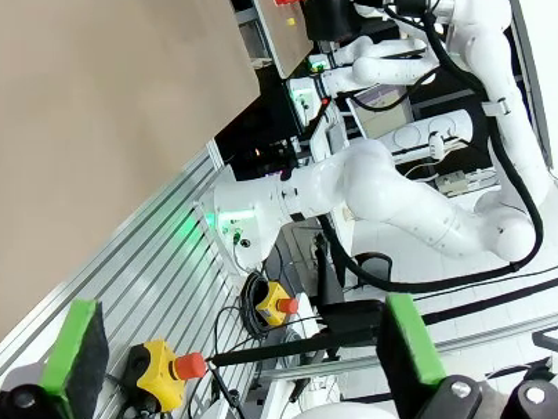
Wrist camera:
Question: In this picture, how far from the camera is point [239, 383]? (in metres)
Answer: Its depth is about 0.972 metres.

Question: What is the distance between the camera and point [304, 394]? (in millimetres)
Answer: It's 1188 millimetres away.

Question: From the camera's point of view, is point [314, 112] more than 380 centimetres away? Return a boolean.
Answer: false

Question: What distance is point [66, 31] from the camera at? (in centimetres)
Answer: Roughly 49.5 centimetres from the viewpoint.

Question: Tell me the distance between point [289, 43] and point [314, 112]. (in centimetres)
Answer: I get 34.9 centimetres.

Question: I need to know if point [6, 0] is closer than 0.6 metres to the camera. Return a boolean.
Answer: true

